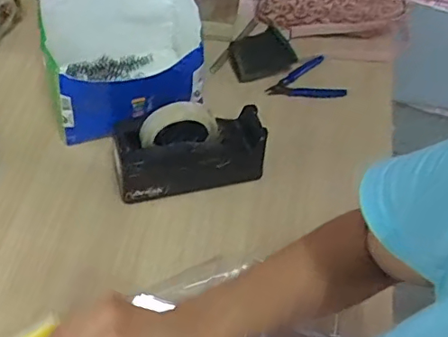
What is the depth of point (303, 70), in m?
0.822
